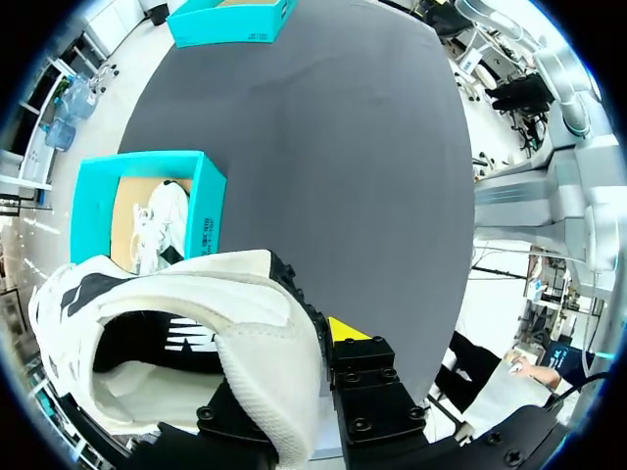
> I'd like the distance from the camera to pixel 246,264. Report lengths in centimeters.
~11.6 cm
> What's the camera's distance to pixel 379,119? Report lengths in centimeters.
~41.0 cm
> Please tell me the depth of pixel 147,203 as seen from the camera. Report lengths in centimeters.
~32.3 cm
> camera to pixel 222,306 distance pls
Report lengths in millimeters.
~75 mm
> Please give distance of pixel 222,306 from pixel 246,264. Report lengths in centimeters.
~4.3 cm
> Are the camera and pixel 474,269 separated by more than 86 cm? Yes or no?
Yes
